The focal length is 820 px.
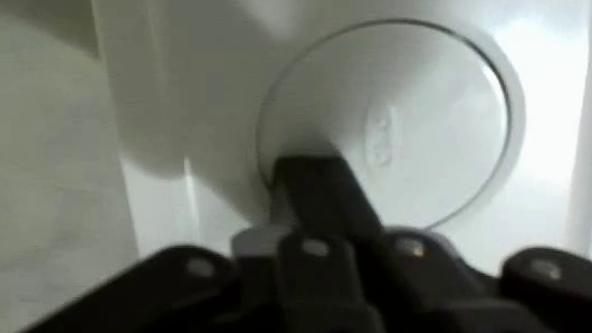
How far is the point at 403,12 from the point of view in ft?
0.52

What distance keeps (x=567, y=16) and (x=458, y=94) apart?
0.02m

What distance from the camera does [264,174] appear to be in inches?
6.76

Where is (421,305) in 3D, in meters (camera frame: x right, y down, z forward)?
(0.016, 0.019, 0.115)

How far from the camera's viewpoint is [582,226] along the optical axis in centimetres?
18.7

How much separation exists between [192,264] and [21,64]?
228mm

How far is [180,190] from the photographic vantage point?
0.561 feet

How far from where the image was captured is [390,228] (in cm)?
13.9

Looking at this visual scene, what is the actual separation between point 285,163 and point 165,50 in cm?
3.3

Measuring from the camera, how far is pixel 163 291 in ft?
0.37

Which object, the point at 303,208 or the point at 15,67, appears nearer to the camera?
the point at 303,208

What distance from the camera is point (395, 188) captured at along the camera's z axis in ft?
0.58

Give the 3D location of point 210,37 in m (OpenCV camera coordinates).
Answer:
(-0.017, -0.025, 0.157)

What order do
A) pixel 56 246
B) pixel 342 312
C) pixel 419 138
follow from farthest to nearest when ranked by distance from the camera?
pixel 56 246, pixel 419 138, pixel 342 312

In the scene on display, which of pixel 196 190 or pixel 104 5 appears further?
pixel 196 190

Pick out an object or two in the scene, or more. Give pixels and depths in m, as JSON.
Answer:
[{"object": "round button", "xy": [429, 117], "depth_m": 0.170}]

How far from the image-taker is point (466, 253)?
18.7 centimetres

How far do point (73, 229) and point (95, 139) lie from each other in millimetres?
49
